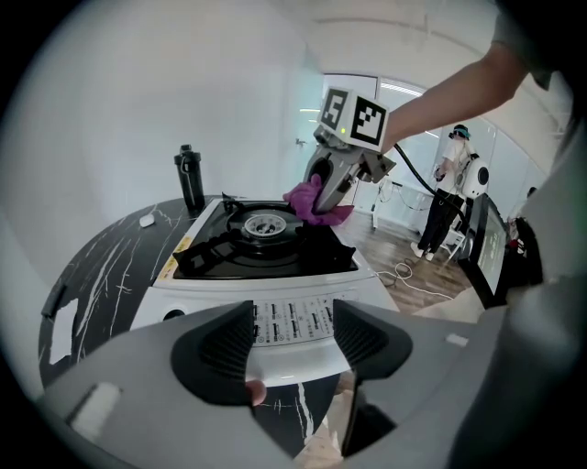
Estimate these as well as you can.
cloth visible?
Yes.
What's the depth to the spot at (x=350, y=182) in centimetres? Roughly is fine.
20 centimeters.
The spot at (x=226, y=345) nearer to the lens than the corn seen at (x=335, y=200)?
Can't see any corn.
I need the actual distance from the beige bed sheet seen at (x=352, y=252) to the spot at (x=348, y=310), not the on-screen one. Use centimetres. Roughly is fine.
Can't see any beige bed sheet.
